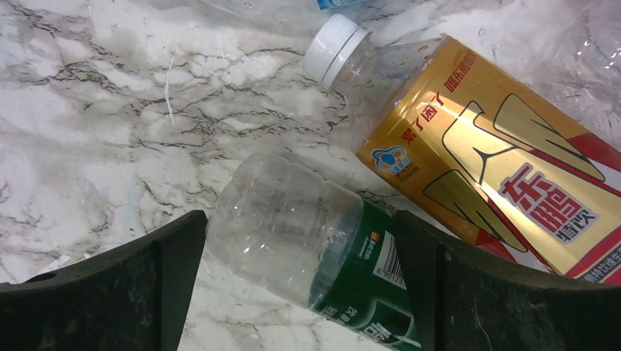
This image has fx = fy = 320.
Question: If something struck the marble on its right as seen in the photo, would the marble move toward the middle or the edge of the frame?
Answer: the edge

Question: If I drag the white bottle cap at (341, 34) straight away from the marble, which way does it move in the image, right or left?
Answer: right

Question: Is it false that the white bottle cap at (341, 34) is closer to the camera than the marble?
Answer: no

